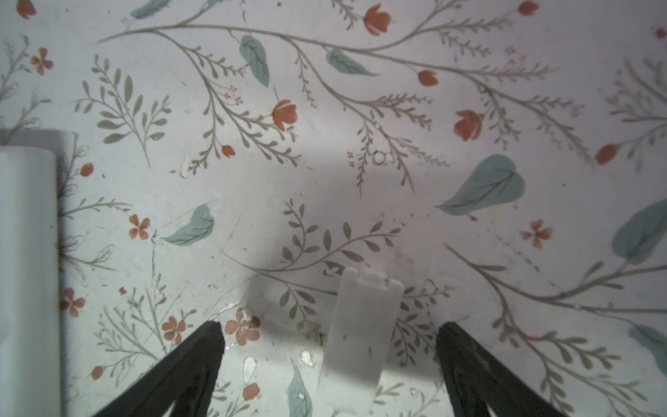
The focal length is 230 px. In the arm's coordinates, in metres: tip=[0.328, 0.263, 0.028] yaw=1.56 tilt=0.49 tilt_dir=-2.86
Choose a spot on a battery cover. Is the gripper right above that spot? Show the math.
Battery cover: at (360, 332)
Where the gripper would land: (331, 321)
Offset right in the picture ≈ 0.013 m
Offset up in the picture ≈ -0.004 m
Picture right, in the arm's axes = (cos(yaw), sin(yaw)) = (cos(1.56), sin(1.56)) = (0.011, 1.000)
Picture up, in the arm's axes = (-sin(yaw), cos(yaw)) = (-1.000, 0.011)
Move = offset right × picture right + offset up × picture up = 0.013 × (0.011, 1.000) + (-0.004) × (-1.000, 0.011) = (0.004, 0.013) m
Target = tip + move = (0.328, 0.263) + (0.004, 0.013) = (0.332, 0.276) m
Length of the move = √(0.004² + 0.013²) = 0.014 m
Lined up (within 0.02 m)? 0.014 < 0.02, so yes
